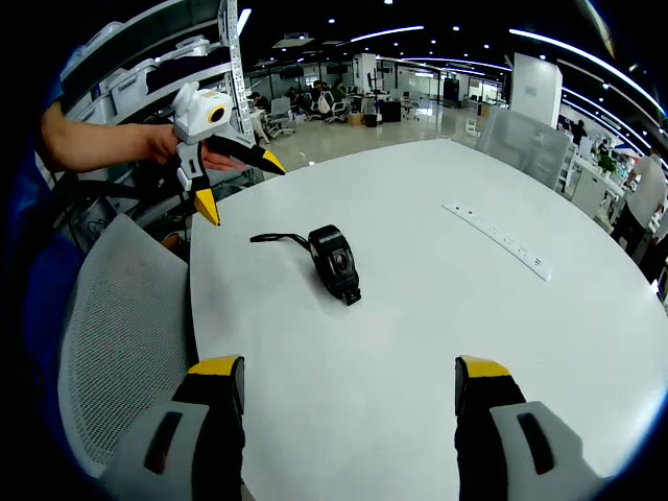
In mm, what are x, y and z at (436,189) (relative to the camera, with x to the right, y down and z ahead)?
(252, -179, 539)

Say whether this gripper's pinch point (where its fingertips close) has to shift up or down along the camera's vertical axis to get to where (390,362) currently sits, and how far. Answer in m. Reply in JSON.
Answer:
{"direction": "down", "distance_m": 0.070}

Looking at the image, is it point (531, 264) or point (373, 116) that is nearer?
point (531, 264)

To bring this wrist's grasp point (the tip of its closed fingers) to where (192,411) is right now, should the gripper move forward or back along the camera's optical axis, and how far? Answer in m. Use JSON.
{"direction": "back", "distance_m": 0.072}

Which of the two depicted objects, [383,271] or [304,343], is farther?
[383,271]

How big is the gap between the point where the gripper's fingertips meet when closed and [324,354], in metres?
0.153

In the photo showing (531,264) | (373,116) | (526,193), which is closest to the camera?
(531,264)

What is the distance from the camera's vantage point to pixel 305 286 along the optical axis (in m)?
0.344

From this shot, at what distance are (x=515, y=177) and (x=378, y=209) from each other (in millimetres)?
626

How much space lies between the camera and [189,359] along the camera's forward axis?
0.885 ft

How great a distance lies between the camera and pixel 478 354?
235 millimetres

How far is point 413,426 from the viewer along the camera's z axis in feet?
0.609

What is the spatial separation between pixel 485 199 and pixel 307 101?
19.000 feet

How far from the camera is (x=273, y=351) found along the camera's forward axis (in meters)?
0.267

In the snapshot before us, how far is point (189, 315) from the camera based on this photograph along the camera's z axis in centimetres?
33.7

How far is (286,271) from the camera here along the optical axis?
369 millimetres

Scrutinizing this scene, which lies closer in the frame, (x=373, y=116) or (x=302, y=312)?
(x=302, y=312)

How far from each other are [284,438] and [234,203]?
590mm

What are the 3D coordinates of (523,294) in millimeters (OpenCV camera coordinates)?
(312, 67, 286)

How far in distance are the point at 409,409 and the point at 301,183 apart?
1.975 ft

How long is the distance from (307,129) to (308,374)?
515.3 cm

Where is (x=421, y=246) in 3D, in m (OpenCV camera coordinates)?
(0.143, -0.017, 0.388)

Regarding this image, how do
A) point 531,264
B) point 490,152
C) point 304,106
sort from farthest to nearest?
point 304,106 > point 490,152 > point 531,264

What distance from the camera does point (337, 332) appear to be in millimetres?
283

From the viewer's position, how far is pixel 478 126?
12.595 ft

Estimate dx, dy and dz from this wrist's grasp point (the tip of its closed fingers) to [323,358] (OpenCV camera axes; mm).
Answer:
(-29, 67, 133)

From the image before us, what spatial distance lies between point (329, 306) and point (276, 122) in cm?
508.1
